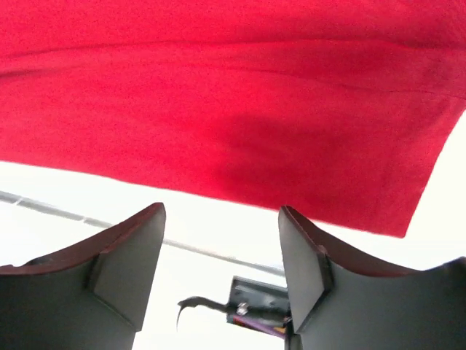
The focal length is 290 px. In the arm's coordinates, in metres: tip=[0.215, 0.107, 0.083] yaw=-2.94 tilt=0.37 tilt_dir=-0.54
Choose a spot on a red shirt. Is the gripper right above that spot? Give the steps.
Red shirt: at (218, 87)
Where the gripper would land: (252, 145)
Gap right in the image ≈ -0.026 m
Gap up in the image ≈ 0.038 m
Image right, in the arm's axes = (cos(yaw), sin(yaw)) = (cos(-2.94), sin(-2.94)) = (-0.980, -0.200)
Image up, in the arm's axes = (-sin(yaw), cos(yaw)) = (0.200, -0.980)
Move = gap right * image right + gap up * image up = -0.026 * (-0.980, -0.200) + 0.038 * (0.200, -0.980) = (0.033, -0.032) m
Goal = tip + move = (0.215, 0.107) + (0.033, -0.032) = (0.248, 0.075) m
Length of the move = sqrt(0.033^2 + (-0.032)^2) = 0.046 m
Lined up (within 0.02 m)? 0.046 >= 0.02, so no
